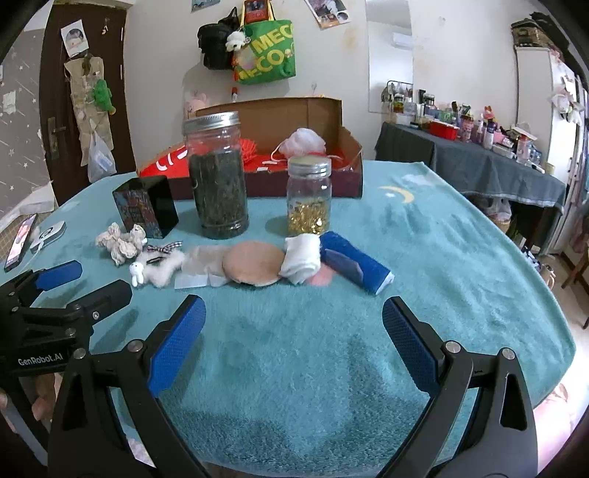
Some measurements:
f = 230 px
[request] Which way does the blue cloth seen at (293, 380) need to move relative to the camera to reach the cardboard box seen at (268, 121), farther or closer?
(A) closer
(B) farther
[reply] B
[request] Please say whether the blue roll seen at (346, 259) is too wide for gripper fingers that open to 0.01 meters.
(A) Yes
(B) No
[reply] A
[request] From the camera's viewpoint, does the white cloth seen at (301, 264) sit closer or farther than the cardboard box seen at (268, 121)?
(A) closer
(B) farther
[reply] A
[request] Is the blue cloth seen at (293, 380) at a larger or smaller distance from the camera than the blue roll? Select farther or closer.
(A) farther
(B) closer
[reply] B
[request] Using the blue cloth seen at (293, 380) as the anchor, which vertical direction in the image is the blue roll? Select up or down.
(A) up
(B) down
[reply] A
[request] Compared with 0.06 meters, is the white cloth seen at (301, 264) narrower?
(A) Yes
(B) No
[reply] A
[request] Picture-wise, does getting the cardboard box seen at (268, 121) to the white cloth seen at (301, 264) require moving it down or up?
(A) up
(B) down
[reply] B
